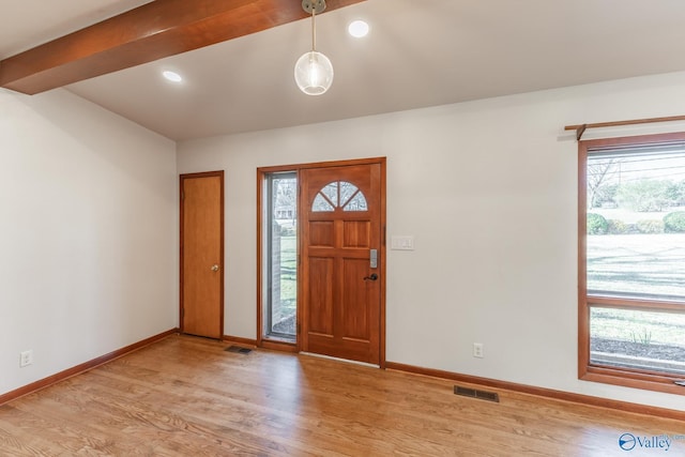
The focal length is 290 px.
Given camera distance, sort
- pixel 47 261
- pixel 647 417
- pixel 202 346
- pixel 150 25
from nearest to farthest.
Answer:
pixel 150 25 → pixel 647 417 → pixel 47 261 → pixel 202 346

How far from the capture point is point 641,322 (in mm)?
2266

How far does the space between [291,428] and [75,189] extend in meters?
2.97

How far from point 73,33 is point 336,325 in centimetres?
317

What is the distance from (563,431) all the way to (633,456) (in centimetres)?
34

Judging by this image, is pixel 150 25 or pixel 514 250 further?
pixel 514 250

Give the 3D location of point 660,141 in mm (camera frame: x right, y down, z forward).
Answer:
(2344, -638, 2146)

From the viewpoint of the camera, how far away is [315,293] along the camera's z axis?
10.5 feet

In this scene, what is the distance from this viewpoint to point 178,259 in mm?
3889

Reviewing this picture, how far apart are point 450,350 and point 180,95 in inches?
137

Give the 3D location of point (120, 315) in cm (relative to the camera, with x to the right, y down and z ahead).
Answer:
(-247, 96, 324)

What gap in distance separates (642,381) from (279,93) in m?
3.72

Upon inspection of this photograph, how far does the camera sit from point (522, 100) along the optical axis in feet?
8.05

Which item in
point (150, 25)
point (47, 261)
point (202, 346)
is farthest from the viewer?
point (202, 346)

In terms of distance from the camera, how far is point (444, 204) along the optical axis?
2689mm

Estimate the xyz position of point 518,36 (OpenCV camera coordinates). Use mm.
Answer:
(1151, -1252, 1906)

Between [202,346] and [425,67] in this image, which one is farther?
[202,346]

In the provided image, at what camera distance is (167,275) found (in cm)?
379

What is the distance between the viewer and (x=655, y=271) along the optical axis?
7.27ft

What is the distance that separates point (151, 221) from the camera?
11.8 ft

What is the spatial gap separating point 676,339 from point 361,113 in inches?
124

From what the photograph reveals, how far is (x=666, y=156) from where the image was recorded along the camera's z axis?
7.19 ft
